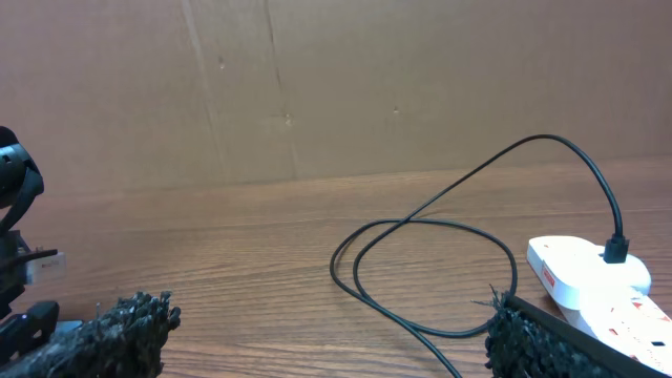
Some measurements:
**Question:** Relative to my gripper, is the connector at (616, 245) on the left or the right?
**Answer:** Easy: right.

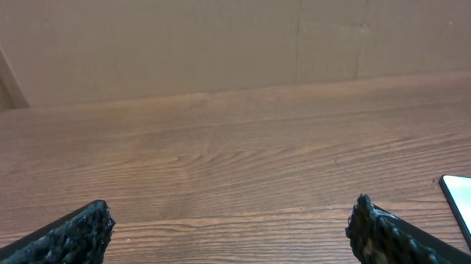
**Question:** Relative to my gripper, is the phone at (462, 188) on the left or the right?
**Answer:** Easy: right.

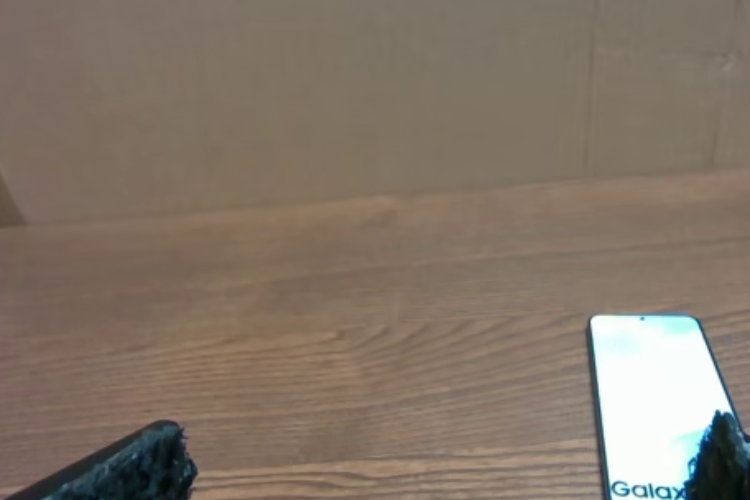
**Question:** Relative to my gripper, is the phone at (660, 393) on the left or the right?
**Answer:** Easy: right.

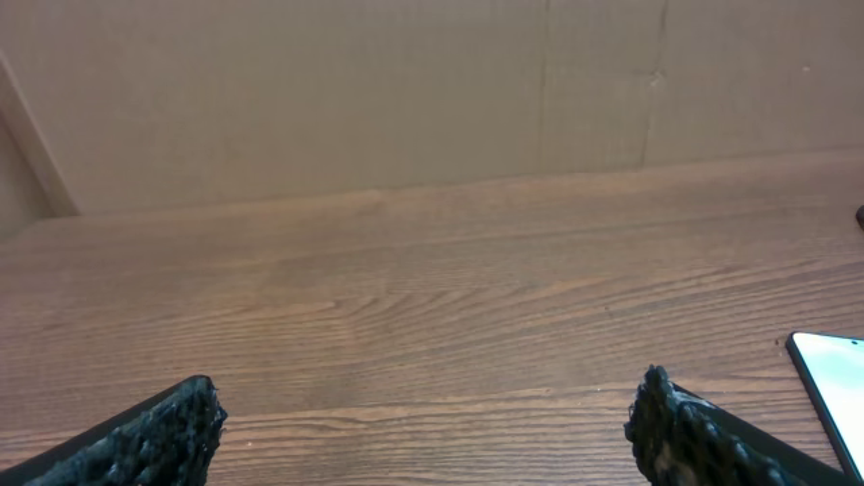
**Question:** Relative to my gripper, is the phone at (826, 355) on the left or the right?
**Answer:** Easy: right.

